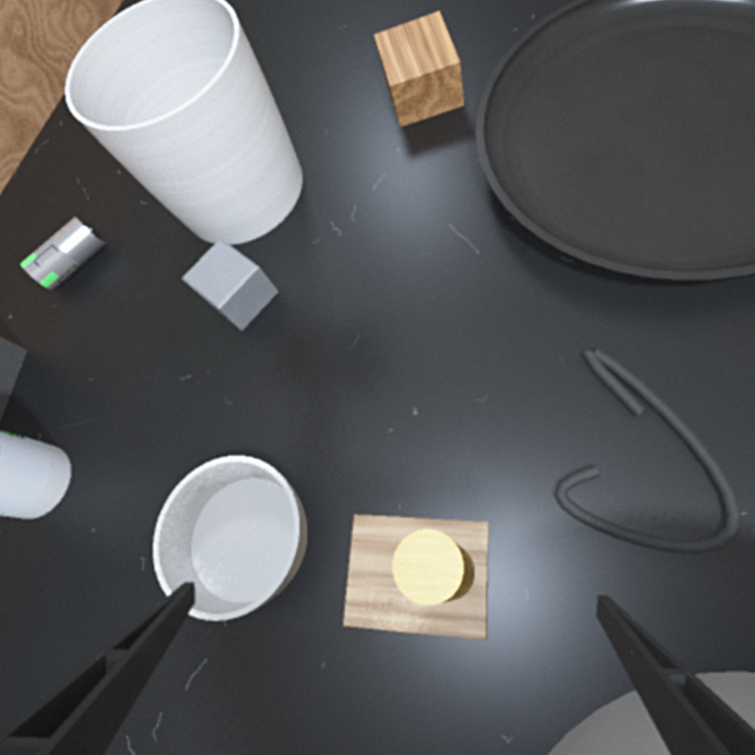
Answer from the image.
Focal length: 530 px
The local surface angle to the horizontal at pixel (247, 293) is 89°.
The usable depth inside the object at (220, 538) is 2.3 cm.
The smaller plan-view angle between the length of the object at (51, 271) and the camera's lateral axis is 43°.
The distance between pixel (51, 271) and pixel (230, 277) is 15.2 cm.
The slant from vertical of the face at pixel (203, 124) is 1°.
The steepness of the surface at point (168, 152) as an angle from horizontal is 89°.
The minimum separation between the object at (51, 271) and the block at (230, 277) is 10.1 cm.
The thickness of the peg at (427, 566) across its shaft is 2.6 cm.
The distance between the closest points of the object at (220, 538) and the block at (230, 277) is 9.0 cm.
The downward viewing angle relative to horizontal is 65°.
